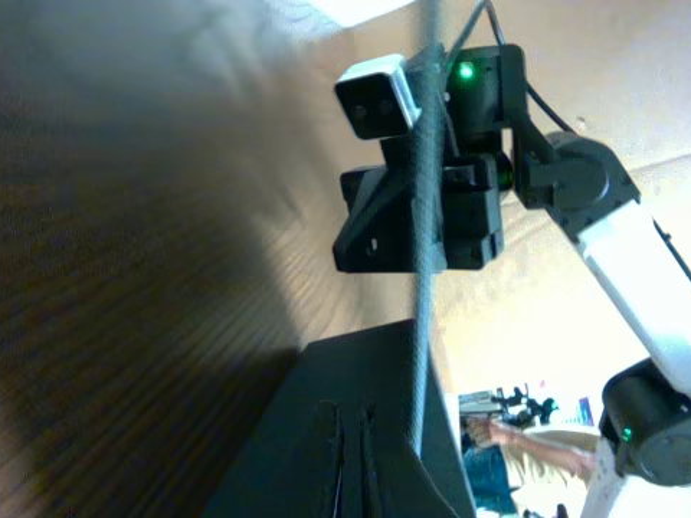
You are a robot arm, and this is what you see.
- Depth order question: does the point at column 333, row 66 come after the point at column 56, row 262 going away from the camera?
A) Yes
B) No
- A
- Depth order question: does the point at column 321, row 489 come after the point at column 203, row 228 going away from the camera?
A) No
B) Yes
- A
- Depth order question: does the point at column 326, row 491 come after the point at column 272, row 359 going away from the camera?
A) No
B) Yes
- A
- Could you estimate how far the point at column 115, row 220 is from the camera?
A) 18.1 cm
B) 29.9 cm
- A
